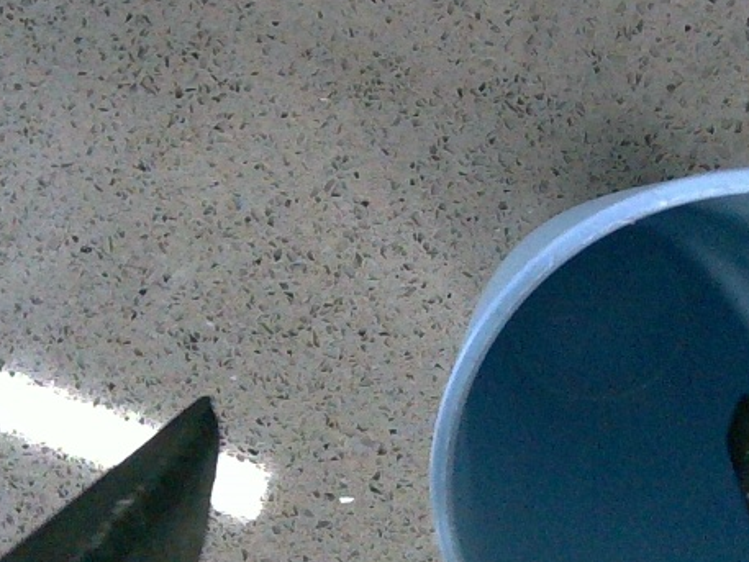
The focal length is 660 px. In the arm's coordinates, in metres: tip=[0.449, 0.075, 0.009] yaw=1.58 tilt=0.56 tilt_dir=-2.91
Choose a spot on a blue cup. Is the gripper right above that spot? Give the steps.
Blue cup: pixel (662, 267)
Spot straight below the gripper: (463, 419)
Offset right in the image ~ 0.050 m
Offset up in the image ~ 0.029 m
Image right, in the arm's axes = (cos(yaw), sin(yaw)) = (cos(1.58), sin(1.58)) = (-0.009, 1.000)
Image up, in the arm's axes = (-sin(yaw), cos(yaw)) = (-1.000, -0.009)
Move = offset right * image right + offset up * image up = 0.050 * (-0.009, 1.000) + 0.029 * (-1.000, -0.009) = (-0.029, 0.050) m
New position = tip + move = (0.449, 0.075) + (-0.029, 0.050) = (0.420, 0.125) m
Distance to move = sqrt((-0.029)**2 + 0.050**2) = 0.058 m
Lined up (within 0.02 m)? 0.058 >= 0.02, so no
